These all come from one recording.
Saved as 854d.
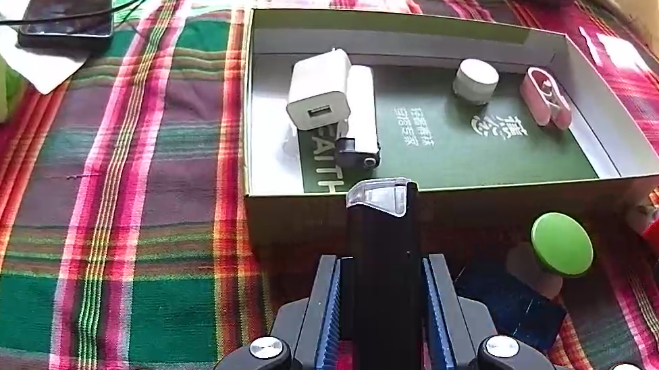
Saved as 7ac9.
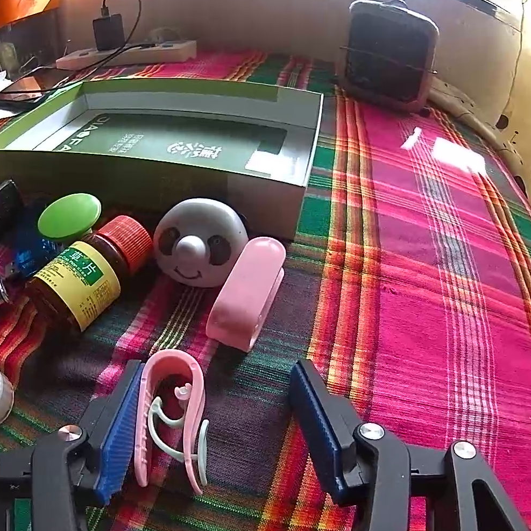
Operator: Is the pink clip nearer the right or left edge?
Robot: left
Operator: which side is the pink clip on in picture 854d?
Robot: right
